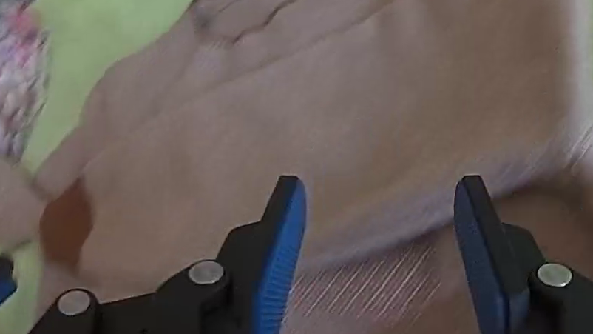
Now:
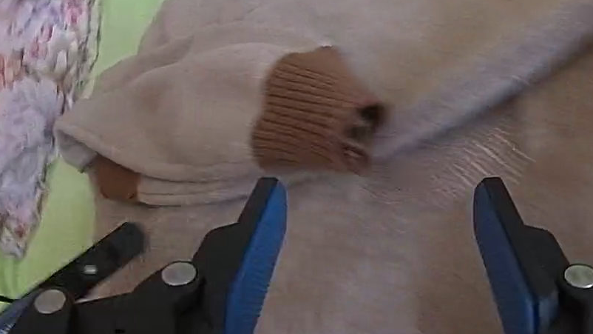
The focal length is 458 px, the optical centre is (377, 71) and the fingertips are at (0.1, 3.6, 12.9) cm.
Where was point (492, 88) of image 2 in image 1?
[412, 227]
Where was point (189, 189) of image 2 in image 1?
[124, 277]
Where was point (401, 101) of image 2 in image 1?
[329, 222]
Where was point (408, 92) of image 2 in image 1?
[335, 214]
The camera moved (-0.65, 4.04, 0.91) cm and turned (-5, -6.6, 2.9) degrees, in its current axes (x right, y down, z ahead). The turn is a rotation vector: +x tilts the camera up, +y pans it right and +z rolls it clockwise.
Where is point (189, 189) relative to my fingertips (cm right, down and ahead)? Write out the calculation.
Match in image 1: (124, 277)
Lens distortion: too large to triangulate
Depth by eye ~ 26.1 cm
Right of the camera ~ -11.7 cm
Down from the camera ~ 7.3 cm
From the fingertips = (right, down, depth) - fingertips = (-11.7, 7.3, 26.1) - (0.1, 3.6, 12.9) = (-11.8, 3.7, 13.2) cm
Between the fingers? no
